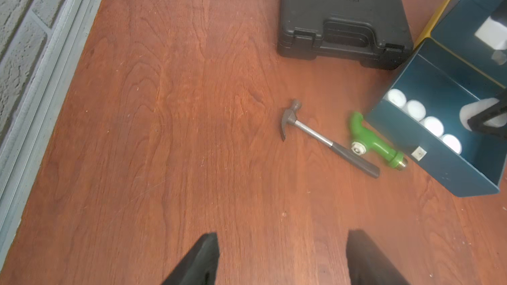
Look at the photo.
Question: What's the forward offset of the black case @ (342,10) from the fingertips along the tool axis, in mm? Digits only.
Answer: 358

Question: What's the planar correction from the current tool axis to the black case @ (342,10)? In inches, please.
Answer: 3.9 right, then 2.2 up

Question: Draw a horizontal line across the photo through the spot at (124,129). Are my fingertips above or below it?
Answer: below

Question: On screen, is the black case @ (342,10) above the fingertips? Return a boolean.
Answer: true

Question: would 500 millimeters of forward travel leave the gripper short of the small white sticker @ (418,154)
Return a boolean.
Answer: false

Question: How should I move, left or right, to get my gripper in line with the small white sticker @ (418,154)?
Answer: right

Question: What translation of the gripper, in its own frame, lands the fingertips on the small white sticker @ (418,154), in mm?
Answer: 200 right, then 120 down, then 212 forward

